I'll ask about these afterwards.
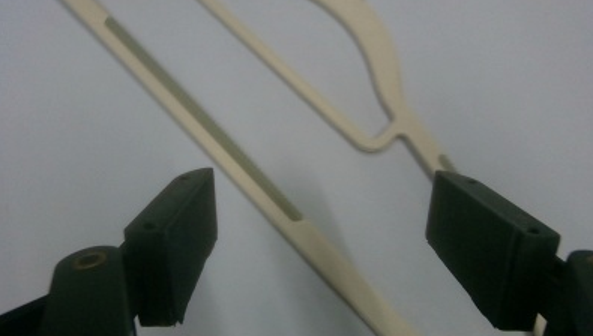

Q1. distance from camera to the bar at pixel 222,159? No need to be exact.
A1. ~0.16 meters

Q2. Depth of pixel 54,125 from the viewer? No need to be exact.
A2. ~0.16 meters

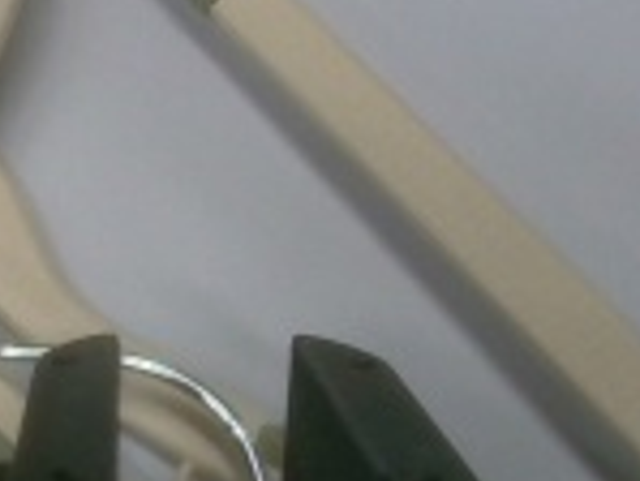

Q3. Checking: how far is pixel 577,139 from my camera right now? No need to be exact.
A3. ~0.16 meters

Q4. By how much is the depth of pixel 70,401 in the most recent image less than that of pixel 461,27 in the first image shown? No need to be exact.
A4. 0.11 meters

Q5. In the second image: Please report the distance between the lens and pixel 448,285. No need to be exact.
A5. ~0.14 meters

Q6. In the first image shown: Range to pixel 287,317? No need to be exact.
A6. ~0.14 meters

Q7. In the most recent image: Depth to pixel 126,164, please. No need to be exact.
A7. ~0.15 meters

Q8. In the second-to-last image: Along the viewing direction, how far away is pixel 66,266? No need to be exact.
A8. ~0.06 meters

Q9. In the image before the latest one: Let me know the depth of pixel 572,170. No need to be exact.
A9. ~0.18 meters

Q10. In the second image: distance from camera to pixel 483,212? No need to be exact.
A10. ~0.15 meters

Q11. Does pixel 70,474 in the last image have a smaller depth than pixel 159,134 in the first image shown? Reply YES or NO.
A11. YES

